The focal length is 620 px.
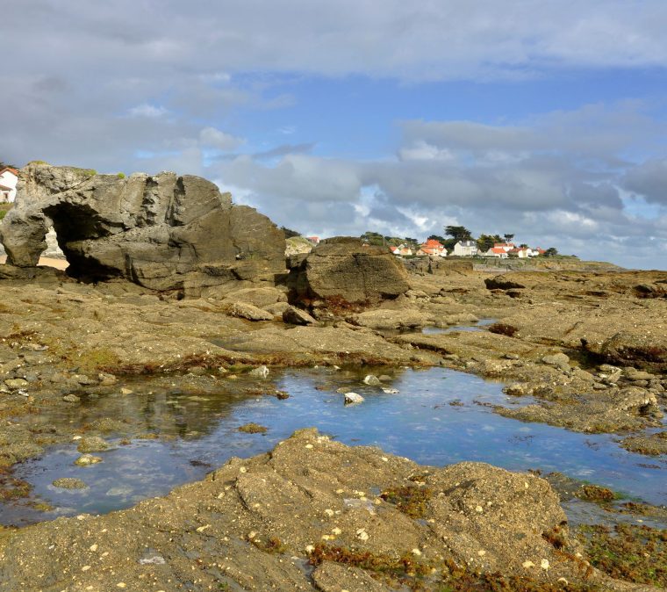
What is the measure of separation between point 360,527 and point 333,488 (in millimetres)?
1529

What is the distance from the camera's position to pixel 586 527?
10.1 meters

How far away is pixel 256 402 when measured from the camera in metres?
18.8

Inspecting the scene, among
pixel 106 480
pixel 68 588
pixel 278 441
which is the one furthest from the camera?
pixel 278 441

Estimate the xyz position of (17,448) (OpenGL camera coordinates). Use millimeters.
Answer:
(-6838, -3300, -13336)

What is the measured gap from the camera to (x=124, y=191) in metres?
47.4

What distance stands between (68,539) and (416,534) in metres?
4.86

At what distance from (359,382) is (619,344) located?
1183 cm

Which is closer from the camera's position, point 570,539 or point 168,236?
point 570,539

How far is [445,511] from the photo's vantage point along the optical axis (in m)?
9.74

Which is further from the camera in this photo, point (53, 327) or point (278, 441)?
point (53, 327)

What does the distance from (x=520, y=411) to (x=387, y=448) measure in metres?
5.22

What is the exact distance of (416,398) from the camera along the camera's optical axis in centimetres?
2009

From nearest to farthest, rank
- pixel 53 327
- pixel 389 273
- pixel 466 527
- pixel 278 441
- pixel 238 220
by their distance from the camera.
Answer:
pixel 466 527 → pixel 278 441 → pixel 53 327 → pixel 389 273 → pixel 238 220

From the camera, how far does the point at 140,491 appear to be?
1150 cm

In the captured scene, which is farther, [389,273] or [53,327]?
[389,273]

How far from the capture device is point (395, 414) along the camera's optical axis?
18.0 metres

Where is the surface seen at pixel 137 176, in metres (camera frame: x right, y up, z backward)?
(-15.44, 9.36, -48.44)

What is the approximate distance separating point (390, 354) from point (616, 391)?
31.1ft

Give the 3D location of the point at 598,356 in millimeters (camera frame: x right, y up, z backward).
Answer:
(11582, -2623, -26844)

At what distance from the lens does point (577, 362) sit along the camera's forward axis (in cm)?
2619

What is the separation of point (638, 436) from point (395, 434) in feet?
20.2

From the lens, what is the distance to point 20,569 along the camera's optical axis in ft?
25.5
